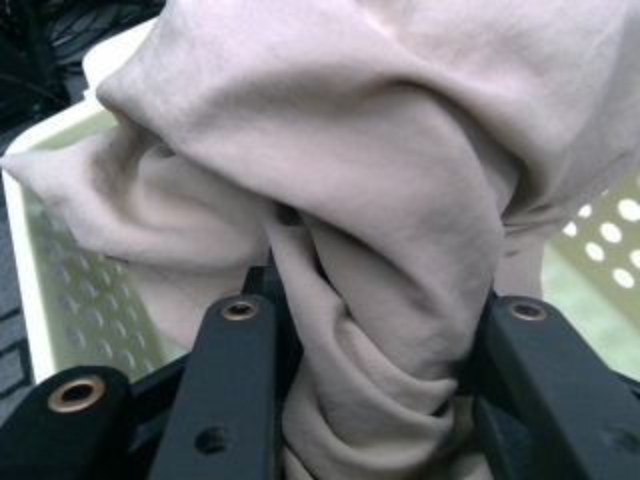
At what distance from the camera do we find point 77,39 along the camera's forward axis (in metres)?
1.585

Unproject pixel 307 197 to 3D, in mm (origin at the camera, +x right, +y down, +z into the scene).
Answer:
(-2, -7, 70)

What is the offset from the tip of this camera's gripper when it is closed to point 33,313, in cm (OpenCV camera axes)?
(-10.8, 2.3, 3.5)

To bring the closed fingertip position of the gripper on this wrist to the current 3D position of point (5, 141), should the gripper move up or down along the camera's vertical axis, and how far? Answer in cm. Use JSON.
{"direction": "up", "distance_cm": 29.3}

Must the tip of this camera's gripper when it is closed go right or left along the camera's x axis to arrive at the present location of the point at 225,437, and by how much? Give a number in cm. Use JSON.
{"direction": "left", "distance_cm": 2.3}

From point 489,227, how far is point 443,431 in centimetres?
3.9

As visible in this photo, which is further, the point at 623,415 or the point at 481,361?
the point at 481,361

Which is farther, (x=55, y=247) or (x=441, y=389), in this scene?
(x=55, y=247)

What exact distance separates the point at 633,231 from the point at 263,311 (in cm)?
15.7

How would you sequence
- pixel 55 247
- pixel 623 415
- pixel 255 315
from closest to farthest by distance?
pixel 623 415, pixel 255 315, pixel 55 247

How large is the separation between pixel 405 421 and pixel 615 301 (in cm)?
16.1

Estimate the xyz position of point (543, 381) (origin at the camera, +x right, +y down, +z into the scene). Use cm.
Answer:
(3.1, 2.0, 6.0)

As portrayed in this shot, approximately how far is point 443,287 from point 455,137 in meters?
0.025

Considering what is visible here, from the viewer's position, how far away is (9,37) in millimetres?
1268

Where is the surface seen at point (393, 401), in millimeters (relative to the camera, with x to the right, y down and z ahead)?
(13, 28, 76)

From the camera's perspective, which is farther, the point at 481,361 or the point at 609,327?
the point at 609,327

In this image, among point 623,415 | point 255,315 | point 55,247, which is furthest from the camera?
point 55,247

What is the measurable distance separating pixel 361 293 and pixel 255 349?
0.068 feet

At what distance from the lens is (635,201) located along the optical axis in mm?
155

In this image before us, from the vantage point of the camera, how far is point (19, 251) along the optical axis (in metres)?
0.162

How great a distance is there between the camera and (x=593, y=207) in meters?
0.174

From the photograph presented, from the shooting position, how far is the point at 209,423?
0.174ft

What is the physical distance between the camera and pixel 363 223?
6.9 cm

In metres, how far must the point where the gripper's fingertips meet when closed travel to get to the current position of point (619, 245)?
0.124

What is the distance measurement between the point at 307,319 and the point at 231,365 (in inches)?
0.69

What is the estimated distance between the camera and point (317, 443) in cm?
7.8

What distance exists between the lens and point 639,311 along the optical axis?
17.9 cm
